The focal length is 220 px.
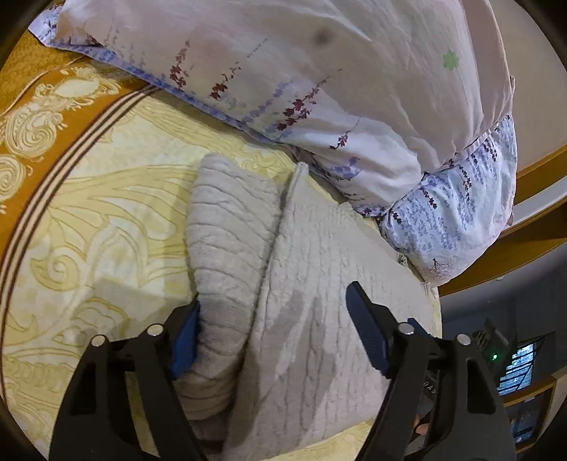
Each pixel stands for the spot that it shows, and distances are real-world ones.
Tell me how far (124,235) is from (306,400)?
0.137 metres

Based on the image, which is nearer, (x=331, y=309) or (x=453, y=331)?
(x=331, y=309)

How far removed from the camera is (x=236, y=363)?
0.093m

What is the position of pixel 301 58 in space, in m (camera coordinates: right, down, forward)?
(0.013, -0.119, 0.115)

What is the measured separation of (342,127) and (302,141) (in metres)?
0.040

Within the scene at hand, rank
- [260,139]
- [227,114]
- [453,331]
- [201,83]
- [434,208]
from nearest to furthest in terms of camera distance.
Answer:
[201,83] < [227,114] < [260,139] < [434,208] < [453,331]

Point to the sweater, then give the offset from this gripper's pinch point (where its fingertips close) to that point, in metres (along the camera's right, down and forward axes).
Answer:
(319, 284), offset (0.026, 0.001, 0.015)

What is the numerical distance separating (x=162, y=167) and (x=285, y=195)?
0.317 ft

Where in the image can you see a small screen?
(514, 365)

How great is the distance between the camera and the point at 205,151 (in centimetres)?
14.9

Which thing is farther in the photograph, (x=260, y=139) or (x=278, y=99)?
(x=260, y=139)

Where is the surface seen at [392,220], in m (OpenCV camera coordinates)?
(0.173, -0.017, 0.311)

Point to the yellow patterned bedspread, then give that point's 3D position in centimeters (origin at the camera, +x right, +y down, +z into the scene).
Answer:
(106, 213), at (-9.6, -1.0, 9.0)

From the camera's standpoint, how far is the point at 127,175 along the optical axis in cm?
10.4

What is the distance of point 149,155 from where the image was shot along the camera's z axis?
11.7cm

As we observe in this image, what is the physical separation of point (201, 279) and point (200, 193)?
0.048 meters

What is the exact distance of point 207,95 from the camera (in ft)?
0.461

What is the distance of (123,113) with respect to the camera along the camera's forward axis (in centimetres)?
10.8

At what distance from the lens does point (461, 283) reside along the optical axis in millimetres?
1276

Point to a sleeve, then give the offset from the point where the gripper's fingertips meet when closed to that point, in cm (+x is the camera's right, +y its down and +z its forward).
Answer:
[227,241], offset (-3.0, -2.9, -1.5)

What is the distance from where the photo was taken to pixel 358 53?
10.8 centimetres
